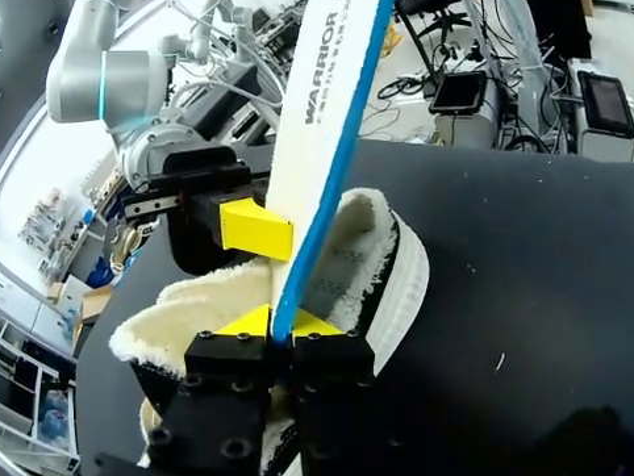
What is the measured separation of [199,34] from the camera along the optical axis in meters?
0.957

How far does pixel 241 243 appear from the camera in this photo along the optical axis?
13.7 cm

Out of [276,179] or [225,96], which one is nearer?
[276,179]

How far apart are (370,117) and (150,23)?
4.374 metres

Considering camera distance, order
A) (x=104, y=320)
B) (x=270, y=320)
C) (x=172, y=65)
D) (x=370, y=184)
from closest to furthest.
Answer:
(x=270, y=320), (x=370, y=184), (x=104, y=320), (x=172, y=65)

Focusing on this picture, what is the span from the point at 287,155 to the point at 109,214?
451.9cm

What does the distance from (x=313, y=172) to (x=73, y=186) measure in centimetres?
497.7

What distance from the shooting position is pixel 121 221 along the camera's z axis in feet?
3.559

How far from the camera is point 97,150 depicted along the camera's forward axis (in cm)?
329.1

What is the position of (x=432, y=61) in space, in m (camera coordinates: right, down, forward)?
(0.836, -1.166, 1.507)

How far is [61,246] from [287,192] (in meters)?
4.965

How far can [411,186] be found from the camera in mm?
210

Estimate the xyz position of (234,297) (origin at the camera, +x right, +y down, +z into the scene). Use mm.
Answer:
(-39, 29, 128)

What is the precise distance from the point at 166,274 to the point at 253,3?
582.4 cm

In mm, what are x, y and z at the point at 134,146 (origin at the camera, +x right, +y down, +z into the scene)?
(-186, -91, 230)

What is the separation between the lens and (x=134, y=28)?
289.7 cm

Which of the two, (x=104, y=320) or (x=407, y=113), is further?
(x=407, y=113)

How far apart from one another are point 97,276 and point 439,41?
488.0 centimetres

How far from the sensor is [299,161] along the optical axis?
11.8 cm

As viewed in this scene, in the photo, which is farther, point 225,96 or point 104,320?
point 225,96

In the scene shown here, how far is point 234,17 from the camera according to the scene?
119.2 cm

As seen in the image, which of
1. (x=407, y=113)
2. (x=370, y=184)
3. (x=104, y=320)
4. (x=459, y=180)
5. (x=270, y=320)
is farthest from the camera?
(x=407, y=113)

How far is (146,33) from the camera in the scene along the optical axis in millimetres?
3050
